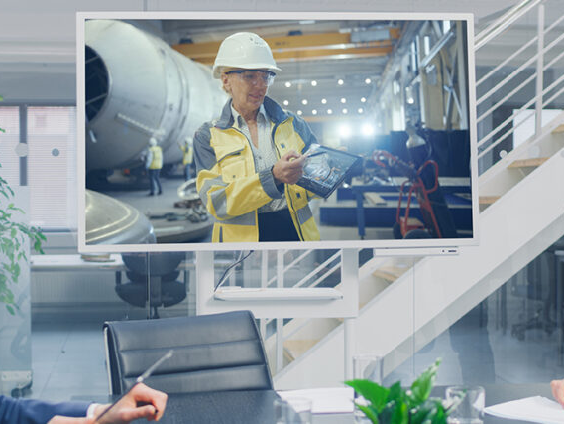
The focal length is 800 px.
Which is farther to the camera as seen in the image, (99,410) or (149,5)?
(149,5)

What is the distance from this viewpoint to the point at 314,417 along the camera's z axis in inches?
60.9

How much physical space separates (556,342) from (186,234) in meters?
1.87

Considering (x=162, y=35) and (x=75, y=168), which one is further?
(x=75, y=168)

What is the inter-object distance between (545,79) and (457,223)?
1.12 metres

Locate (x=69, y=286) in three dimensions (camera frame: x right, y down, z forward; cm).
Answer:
(-94, 33, 361)

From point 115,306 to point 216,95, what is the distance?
1.27m

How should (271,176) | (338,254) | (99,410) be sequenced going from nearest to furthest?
(99,410) → (271,176) → (338,254)

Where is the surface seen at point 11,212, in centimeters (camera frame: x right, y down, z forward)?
(-119, 0, 358)

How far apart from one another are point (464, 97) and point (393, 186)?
42 centimetres

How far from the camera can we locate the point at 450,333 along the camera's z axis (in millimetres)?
3594

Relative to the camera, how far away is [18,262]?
3587mm

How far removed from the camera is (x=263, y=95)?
2.79m

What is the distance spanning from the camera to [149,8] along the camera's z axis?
11.8 feet

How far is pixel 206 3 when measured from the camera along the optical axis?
377 centimetres

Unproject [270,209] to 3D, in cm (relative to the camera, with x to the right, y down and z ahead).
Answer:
(-4, -1, 280)

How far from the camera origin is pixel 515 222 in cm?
347

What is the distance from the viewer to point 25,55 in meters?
3.61

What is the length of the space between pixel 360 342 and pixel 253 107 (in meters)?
1.19

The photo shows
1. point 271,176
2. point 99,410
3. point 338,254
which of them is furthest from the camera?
point 338,254

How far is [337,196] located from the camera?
9.31 ft

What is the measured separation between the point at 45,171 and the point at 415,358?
1846mm

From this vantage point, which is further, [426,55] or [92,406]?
[426,55]
